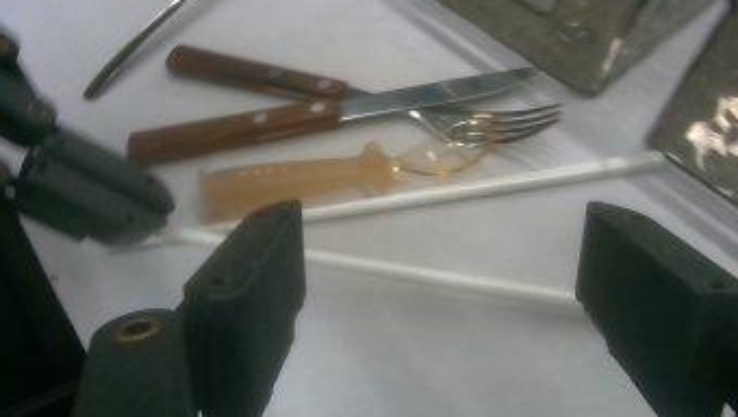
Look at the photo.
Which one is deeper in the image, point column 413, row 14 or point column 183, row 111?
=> Point column 413, row 14 is the farther one.
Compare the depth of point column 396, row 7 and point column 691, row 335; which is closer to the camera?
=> Closer: point column 691, row 335
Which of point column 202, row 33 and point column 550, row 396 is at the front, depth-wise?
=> Going with point column 550, row 396.
